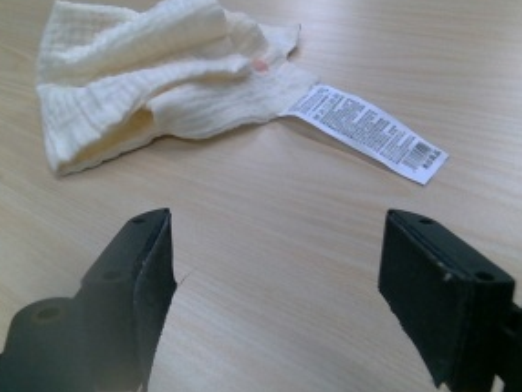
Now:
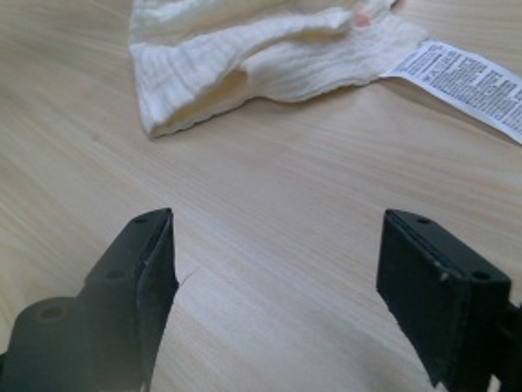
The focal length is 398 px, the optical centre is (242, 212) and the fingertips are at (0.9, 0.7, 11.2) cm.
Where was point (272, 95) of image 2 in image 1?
[179, 133]
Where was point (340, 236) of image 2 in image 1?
[242, 262]
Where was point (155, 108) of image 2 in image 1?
[62, 147]
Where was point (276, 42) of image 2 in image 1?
[180, 84]
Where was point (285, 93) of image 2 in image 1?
[190, 131]
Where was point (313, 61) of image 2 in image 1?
[215, 101]
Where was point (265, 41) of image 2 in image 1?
[169, 82]
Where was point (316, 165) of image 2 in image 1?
[220, 196]
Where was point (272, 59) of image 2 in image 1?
[176, 99]
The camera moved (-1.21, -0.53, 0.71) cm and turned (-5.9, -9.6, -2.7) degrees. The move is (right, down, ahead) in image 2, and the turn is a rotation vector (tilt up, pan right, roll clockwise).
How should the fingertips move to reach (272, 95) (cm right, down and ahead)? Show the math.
Same point in image 1: (179, 133)
Lens distortion: small
Corrected for the turn = (179, 133) rotated by (5.9, 9.6, 2.7) degrees = (250, 89)
Parallax in x = 250 - 272 = -22 px
Pixels from centre = 250 - 242 = 8 px
Depth = (focal length * move right - pixels from centre * move ahead) / parallax = (398 * (-1.21) - 8 * 0.71) / (-22) = (-481.58 - 5.68) / (-22) = -487.26 / (-22) = 22.1 cm
Right of the camera = (x - centre x) * depth / focal length = (272 - 242) * 22.1 / 398 = 1.7 cm
Down from the camera = (y - centre y) * depth / focal length = (95 - 212) * 22.1 / 398 = -6.5 cm
Offset = (right, down, depth) - fingertips = (1.7, -6.5, 22.1) - (0.9, 0.7, 11.2) = (0.8, -7.2, 10.9) cm
Between the fingers? no
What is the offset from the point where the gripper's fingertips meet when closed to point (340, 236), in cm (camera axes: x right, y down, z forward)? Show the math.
Same point in image 1: (242, 262)
Lens distortion: small
Corrected for the turn = (242, 262) rotated by (5.9, 9.6, 2.7) degrees = (308, 223)
Parallax in x = 308 - 340 = -32 px
Pixels from centre = 308 - 242 = 66 px
Depth = (focal length * move right - pixels from centre * move ahead) / parallax = (398 * (-1.21) - 66 * 0.71) / (-32) = (-481.58 - 46.86) / (-32) = -528.44 / (-32) = 16.5 cm
Right of the camera = (x - centre x) * depth / focal length = (340 - 242) * 16.5 / 398 = 4.1 cm
Down from the camera = (y - centre y) * depth / focal length = (236 - 212) * 16.5 / 398 = 1.0 cm
Offset = (right, down, depth) - fingertips = (4.1, 1.0, 16.5) - (0.9, 0.7, 11.2) = (3.2, 0.3, 5.3) cm
Between the fingers? no
